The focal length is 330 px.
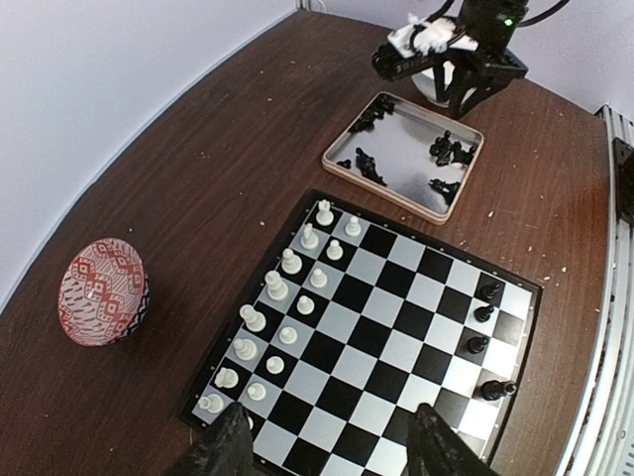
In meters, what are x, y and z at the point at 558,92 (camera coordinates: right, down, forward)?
(0.494, -0.330, 0.539)

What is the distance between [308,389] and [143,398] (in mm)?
177

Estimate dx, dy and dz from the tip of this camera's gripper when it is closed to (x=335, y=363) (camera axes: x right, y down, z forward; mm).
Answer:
(7, 50, 194)

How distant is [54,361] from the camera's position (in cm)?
30.1

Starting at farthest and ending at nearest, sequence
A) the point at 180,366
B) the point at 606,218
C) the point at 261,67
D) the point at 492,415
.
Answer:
the point at 261,67 > the point at 606,218 > the point at 180,366 > the point at 492,415

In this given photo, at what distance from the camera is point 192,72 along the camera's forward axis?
52.6 centimetres

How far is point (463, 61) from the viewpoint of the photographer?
26.1 centimetres

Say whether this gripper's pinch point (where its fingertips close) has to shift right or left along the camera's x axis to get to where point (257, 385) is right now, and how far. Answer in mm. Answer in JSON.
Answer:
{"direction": "left", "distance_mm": 62}

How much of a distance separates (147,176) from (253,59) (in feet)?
0.97

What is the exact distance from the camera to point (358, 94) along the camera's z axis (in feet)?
1.56

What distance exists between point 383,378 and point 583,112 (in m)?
0.61

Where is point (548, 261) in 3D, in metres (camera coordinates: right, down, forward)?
(0.267, 0.016, 0.340)

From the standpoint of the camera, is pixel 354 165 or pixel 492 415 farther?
pixel 354 165

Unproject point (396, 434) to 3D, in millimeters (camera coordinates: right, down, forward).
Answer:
(62, 162, 255)

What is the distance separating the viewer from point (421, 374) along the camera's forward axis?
0.28 meters

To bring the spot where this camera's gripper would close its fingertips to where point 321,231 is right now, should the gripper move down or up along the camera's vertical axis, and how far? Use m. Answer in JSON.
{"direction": "up", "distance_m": 0.070}

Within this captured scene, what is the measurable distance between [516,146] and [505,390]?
35.6 centimetres

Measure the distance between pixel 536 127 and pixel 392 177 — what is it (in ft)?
0.94

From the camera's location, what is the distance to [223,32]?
0.53 m

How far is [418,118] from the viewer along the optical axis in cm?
44.8

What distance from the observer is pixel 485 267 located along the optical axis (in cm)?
32.4

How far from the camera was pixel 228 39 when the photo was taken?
0.55 metres

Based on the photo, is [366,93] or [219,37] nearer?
[366,93]

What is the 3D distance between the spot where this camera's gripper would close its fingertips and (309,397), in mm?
198

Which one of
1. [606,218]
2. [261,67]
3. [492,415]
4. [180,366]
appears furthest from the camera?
[261,67]

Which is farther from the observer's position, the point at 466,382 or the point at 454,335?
the point at 454,335

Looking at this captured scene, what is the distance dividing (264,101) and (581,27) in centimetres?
60.6
